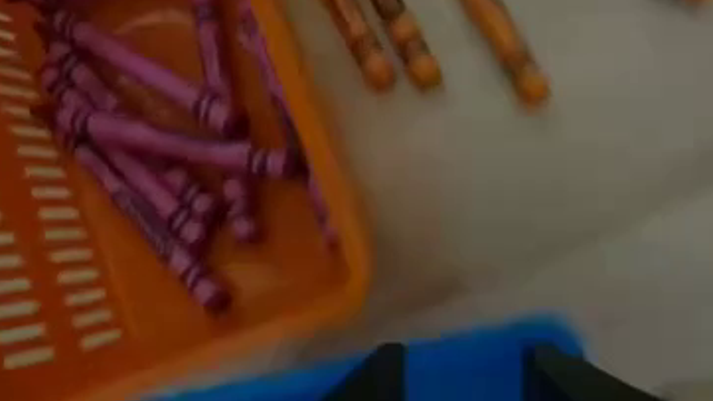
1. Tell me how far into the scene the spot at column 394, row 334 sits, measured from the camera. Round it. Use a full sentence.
Measured from the camera, the spot at column 394, row 334 is 19 cm away.
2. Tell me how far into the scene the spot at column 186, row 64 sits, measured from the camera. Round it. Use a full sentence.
Measured from the camera, the spot at column 186, row 64 is 21 cm away.
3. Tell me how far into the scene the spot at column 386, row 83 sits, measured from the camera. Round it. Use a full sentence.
Measured from the camera, the spot at column 386, row 83 is 19 cm away.
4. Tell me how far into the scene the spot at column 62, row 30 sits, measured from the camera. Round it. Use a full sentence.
Measured from the camera, the spot at column 62, row 30 is 22 cm away.
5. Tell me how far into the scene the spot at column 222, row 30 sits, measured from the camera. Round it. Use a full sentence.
Measured from the camera, the spot at column 222, row 30 is 21 cm away.
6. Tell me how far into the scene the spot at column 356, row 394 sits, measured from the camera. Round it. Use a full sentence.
Measured from the camera, the spot at column 356, row 394 is 8 cm away.
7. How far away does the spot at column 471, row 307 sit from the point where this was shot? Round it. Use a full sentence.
The spot at column 471, row 307 is at a depth of 19 cm.
